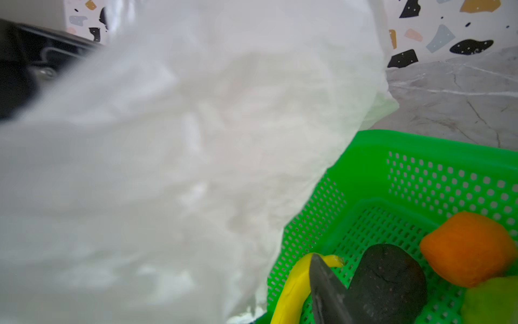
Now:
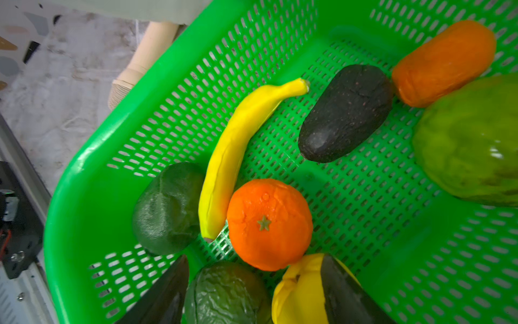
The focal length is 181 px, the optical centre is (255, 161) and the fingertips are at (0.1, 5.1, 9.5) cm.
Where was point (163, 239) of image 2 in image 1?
out of view
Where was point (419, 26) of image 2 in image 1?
[433, 204]
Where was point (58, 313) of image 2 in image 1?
out of view
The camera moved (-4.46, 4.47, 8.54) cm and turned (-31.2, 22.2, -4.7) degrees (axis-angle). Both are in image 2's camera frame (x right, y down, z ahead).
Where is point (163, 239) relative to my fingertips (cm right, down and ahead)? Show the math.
Same point in image 1: out of view, so can't triangulate
Depth by eye ≈ 15.3 cm
Right of the camera ≈ -7.8 cm
Down from the camera ≈ 6.2 cm
From the fingertips = (right, down, depth) - fingertips = (-7.8, 6.2, 15.3) - (0.1, 5.1, 9.5) = (-7.9, 1.1, 5.8) cm
Between the fingers? no
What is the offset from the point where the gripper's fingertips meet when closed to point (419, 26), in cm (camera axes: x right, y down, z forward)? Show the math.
Same point in image 1: (433, 204)
Lens distortion: small
Corrected for the turn = (433, 204) rotated by (31.2, -22.2, 4.7) degrees = (330, 112)
Shift in x = 330 - 419 = -89 px
Pixels from centre = 330 - 255 = 75 px
Depth = (focal length × move right - pixels from centre × move ahead) / shift = (181 × (-4.46) - 75 × 8.54) / (-89) = (-807.26 - 640.5) / (-89) = -1447.76 / (-89) = 16.3 cm
Right of the camera ≈ 14.9 cm
Down from the camera ≈ -11.3 cm
From the fingertips = (right, down, depth) - fingertips = (14.9, -11.3, 16.3) - (0.1, 5.1, 9.5) = (14.8, -16.4, 6.8) cm
Between the fingers? no
